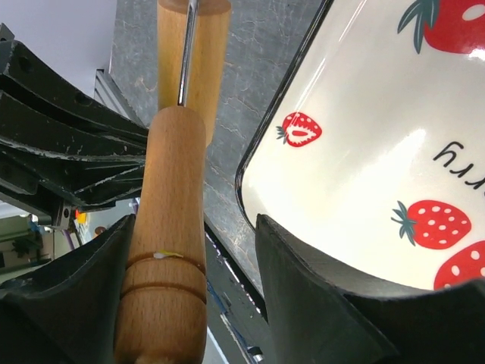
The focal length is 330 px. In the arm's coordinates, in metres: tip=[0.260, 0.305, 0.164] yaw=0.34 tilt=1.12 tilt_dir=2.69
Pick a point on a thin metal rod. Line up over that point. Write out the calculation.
Thin metal rod: at (188, 30)
Where the gripper would land: (375, 183)
Error right in the picture ≈ -0.032 m
Error up in the picture ≈ 0.090 m
Picture right, in the arm's axes = (cos(yaw), sin(yaw)) = (cos(0.34), sin(0.34)) = (0.943, 0.333)
Picture up, in the arm's axes = (-sin(yaw), cos(yaw)) = (-0.333, 0.943)
Move = error right × picture right + error up × picture up = -0.032 × (0.943, 0.333) + 0.090 × (-0.333, 0.943) = (-0.060, 0.074) m
Goal = tip + move = (0.260, 0.305) + (-0.060, 0.074) = (0.200, 0.379) m
Distance to move = √((-0.060)² + 0.074²) = 0.095 m
Lined up before moving (within 0.02 m)? 0.095 ≥ 0.02, so no
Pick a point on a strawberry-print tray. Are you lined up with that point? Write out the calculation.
Strawberry-print tray: at (380, 168)
Where the gripper would land: (375, 183)
Error right in the picture ≈ 0.003 m
Error up in the picture ≈ 0.011 m
Picture right, in the arm's axes = (cos(yaw), sin(yaw)) = (cos(0.34), sin(0.34)) = (0.943, 0.333)
Picture up, in the arm's axes = (-sin(yaw), cos(yaw)) = (-0.333, 0.943)
Move = error right × picture right + error up × picture up = 0.003 × (0.943, 0.333) + 0.011 × (-0.333, 0.943) = (-0.001, 0.011) m
Goal = tip + move = (0.260, 0.305) + (-0.001, 0.011) = (0.259, 0.316) m
Distance to move = √((-0.001)² + 0.011²) = 0.011 m
Lined up (within 0.02 m)? 0.011 < 0.02, so yes
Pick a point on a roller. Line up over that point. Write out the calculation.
Roller: at (161, 320)
Where the gripper would land: (375, 183)
Error right in the picture ≈ 0.042 m (measured parallel to the ground, though from here the point appears left of the landing spot)
Error up in the picture ≈ -0.012 m
Picture right, in the arm's axes = (cos(yaw), sin(yaw)) = (cos(0.34), sin(0.34)) = (0.943, 0.333)
Picture up, in the arm's axes = (-sin(yaw), cos(yaw)) = (-0.333, 0.943)
Move = error right × picture right + error up × picture up = 0.042 × (0.943, 0.333) + (-0.012) × (-0.333, 0.943) = (0.044, 0.003) m
Goal = tip + move = (0.260, 0.305) + (0.044, 0.003) = (0.304, 0.308) m
Distance to move = √(0.044² + 0.003²) = 0.044 m
Lined up before moving (within 0.02 m)? 0.044 ≥ 0.02, so no
